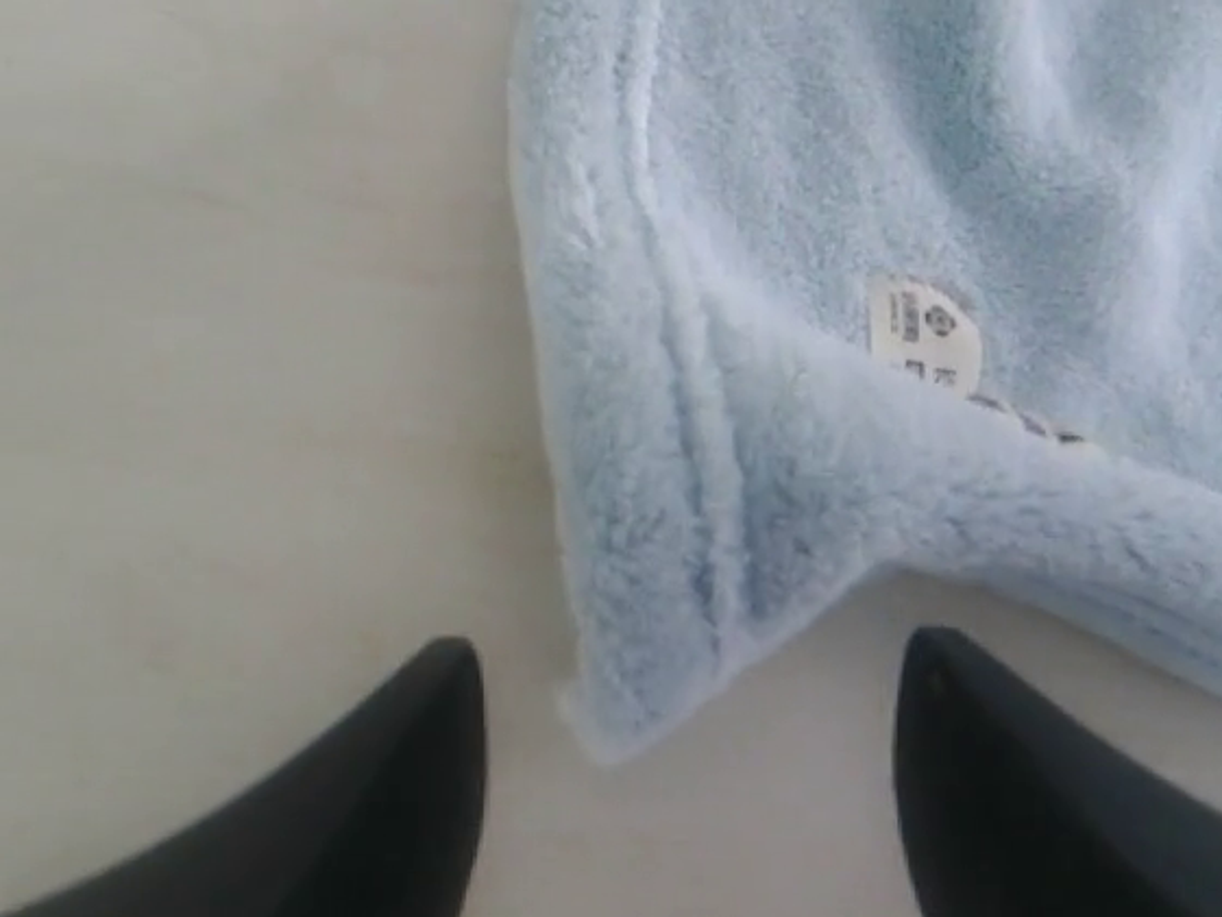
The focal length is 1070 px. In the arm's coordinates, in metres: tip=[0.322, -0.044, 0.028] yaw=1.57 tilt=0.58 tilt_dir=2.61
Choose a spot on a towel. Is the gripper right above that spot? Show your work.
Towel: pixel (998, 295)
Spot straight below the gripper: (627, 730)
Error right in the picture ≈ 0.069 m
Error up in the picture ≈ 0.073 m
Picture right, in the arm's axes = (cos(yaw), sin(yaw)) = (cos(1.57), sin(1.57)) = (0.001, 1.000)
Picture up, in the arm's axes = (-sin(yaw), cos(yaw)) = (-1.000, 0.001)
Move = error right × picture right + error up × picture up = 0.069 × (0.001, 1.000) + 0.073 × (-1.000, 0.001) = (-0.073, 0.069) m
New position = tip + move = (0.322, -0.044) + (-0.073, 0.069) = (0.249, 0.025) m
Distance to move = √((-0.073)² + 0.069²) = 0.100 m
Lined up (within 0.02 m)? 0.100 ≥ 0.02, so no
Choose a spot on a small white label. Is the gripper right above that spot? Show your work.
Small white label: pixel (926, 336)
Spot straight below the gripper: (627, 730)
Error right in the picture ≈ 0.054 m
Error up in the picture ≈ 0.064 m
Picture right, in the arm's axes = (cos(yaw), sin(yaw)) = (cos(1.57), sin(1.57)) = (0.001, 1.000)
Picture up, in the arm's axes = (-sin(yaw), cos(yaw)) = (-1.000, 0.001)
Move = error right × picture right + error up × picture up = 0.054 × (0.001, 1.000) + 0.064 × (-1.000, 0.001) = (-0.064, 0.054) m
New position = tip + move = (0.322, -0.044) + (-0.064, 0.054) = (0.258, 0.010) m
Distance to move = √((-0.064)² + 0.054²) = 0.084 m
Lined up (within 0.02 m)? 0.084 ≥ 0.02, so no
